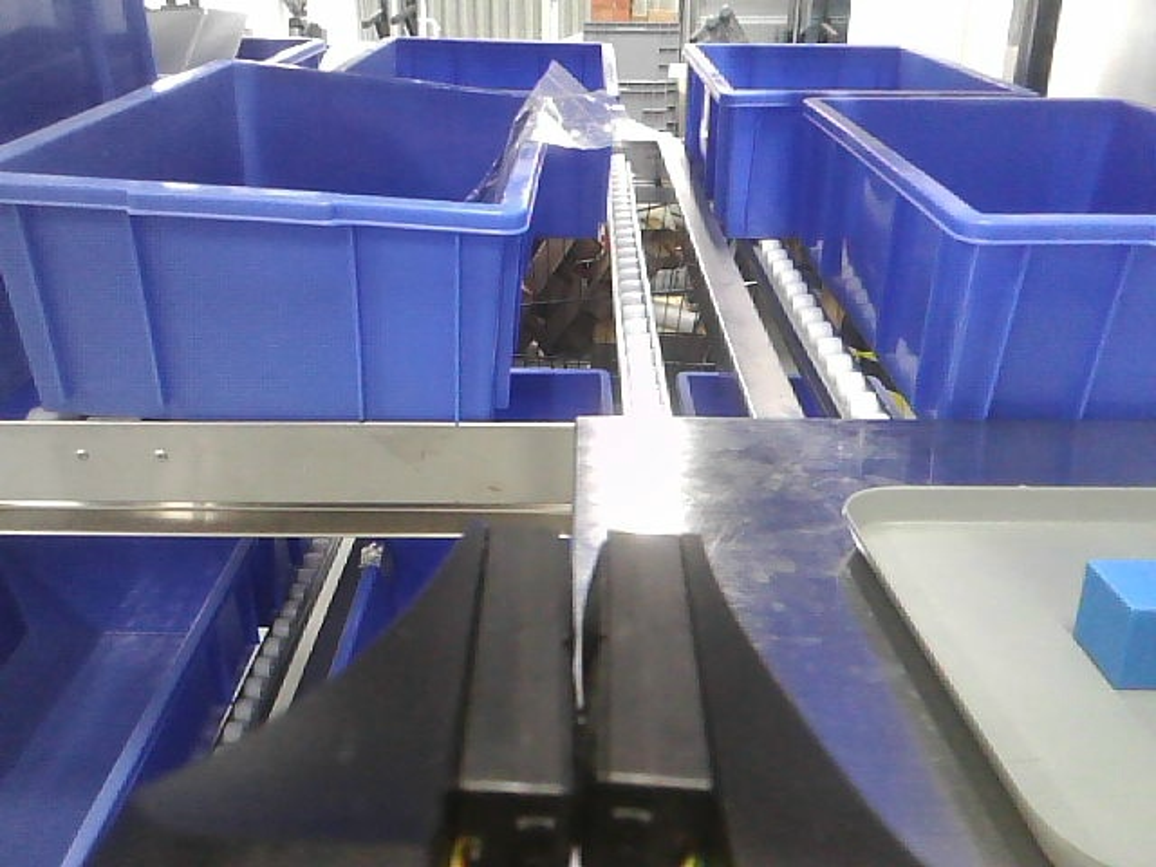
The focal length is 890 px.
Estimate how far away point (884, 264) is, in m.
0.683
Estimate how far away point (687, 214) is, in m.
0.976
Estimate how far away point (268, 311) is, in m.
0.555
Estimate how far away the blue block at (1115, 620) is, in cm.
31.5
